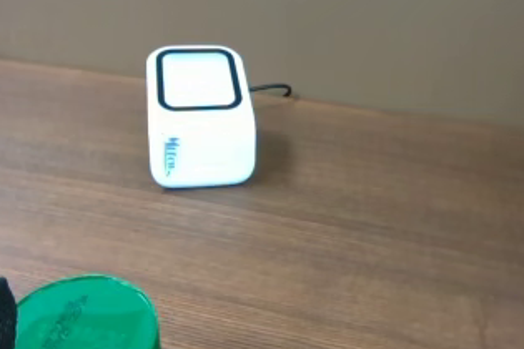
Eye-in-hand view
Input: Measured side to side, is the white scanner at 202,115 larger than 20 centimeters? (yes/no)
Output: no
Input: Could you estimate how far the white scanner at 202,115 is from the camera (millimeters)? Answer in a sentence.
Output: The white scanner at 202,115 has a depth from the camera of 448 millimeters.
